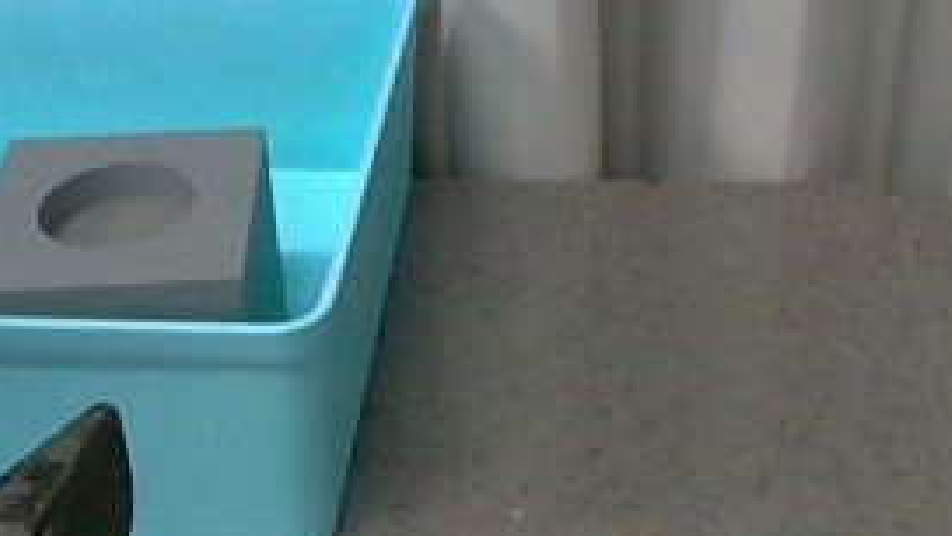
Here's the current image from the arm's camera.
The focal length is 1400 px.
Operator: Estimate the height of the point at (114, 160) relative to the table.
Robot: It's 3.2in up.
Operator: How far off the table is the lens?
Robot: It's 13.3in up.
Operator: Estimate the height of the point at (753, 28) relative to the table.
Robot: It's 2.7in up.
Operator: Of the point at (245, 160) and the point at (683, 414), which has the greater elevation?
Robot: It's the point at (245, 160).
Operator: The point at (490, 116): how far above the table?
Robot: Its height is 1.1in.
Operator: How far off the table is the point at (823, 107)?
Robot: Its height is 1.2in.
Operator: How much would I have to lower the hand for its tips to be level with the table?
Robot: The tips are 10.5in up.
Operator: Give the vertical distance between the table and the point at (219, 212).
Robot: Its height is 3.2in.
